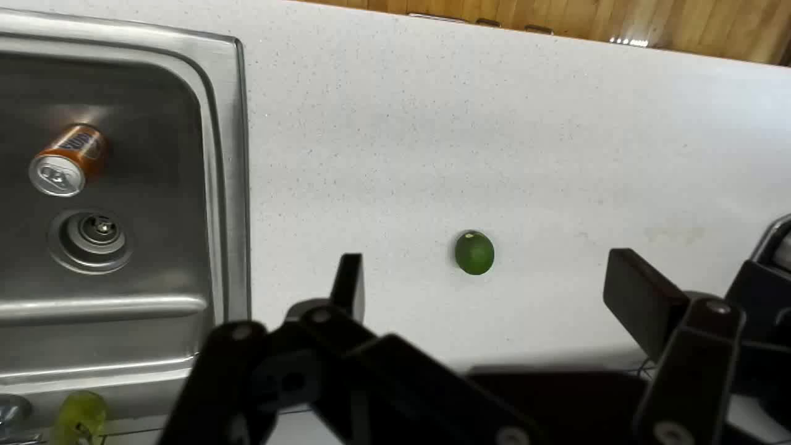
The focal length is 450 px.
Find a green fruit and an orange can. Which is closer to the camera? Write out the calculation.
Green fruit: at (473, 245), depth: about 64.6 cm
Orange can: at (70, 161), depth: about 51.8 cm
Compare the depths: 51.8 < 64.6
Answer: orange can
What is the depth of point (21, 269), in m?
0.663
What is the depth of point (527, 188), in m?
0.665
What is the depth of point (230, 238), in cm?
58.0
